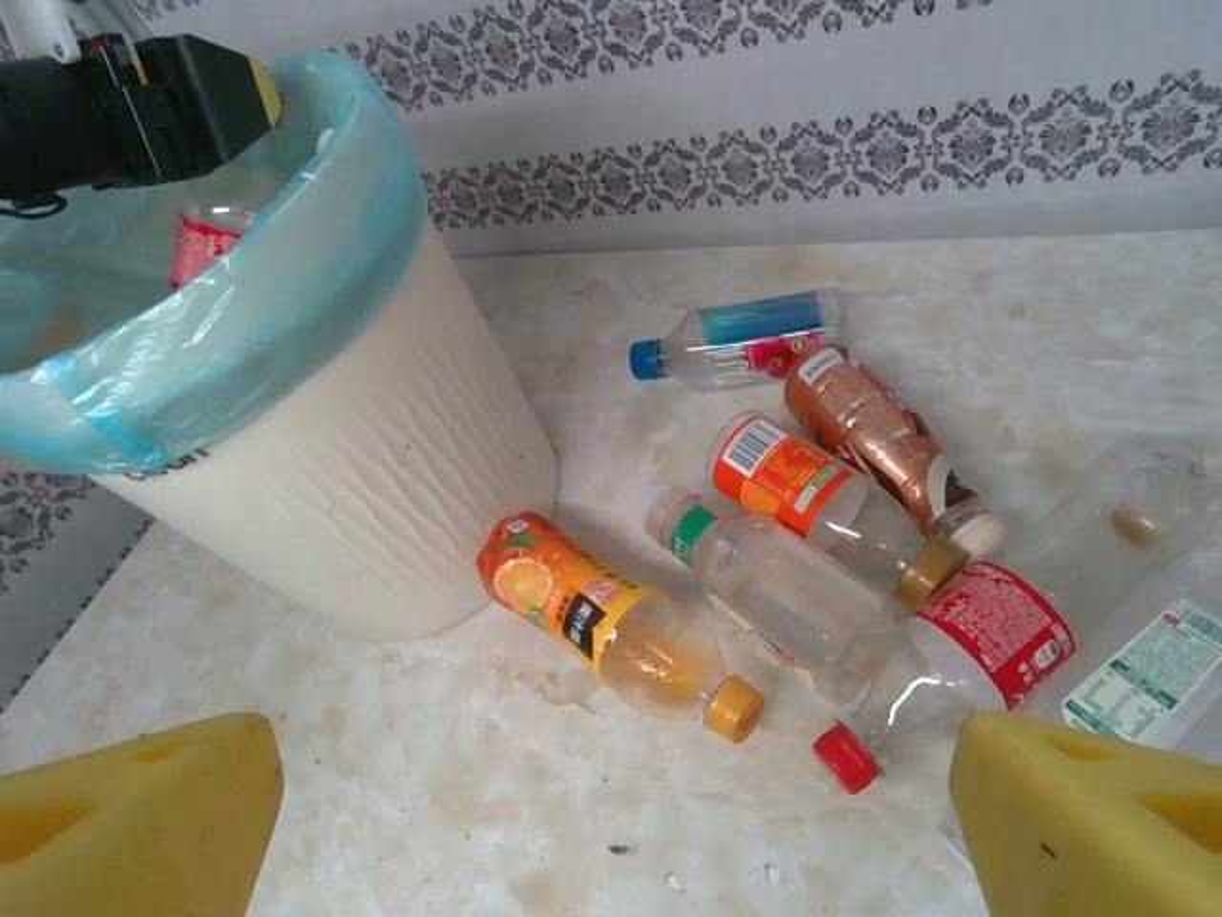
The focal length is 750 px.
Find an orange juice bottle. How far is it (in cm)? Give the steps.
Location: (621, 619)
Edges: (596, 672), (649, 588)
Size in pixels = √((649 - 596)² + (672 - 588)²) = 99 px
Physical size ≈ 5.6 cm
Depth = focal length × physical size / size in pixels = 750 × 5.6 / 99 = 42.4 cm
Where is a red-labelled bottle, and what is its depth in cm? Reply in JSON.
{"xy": [965, 652], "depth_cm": 34.3}
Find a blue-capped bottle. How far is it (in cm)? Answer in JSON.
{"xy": [736, 342], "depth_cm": 53.7}
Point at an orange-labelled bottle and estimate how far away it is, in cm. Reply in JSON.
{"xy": [802, 488], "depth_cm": 43.3}
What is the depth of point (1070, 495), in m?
0.42
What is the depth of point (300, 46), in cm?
69.0
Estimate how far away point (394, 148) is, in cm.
36.2
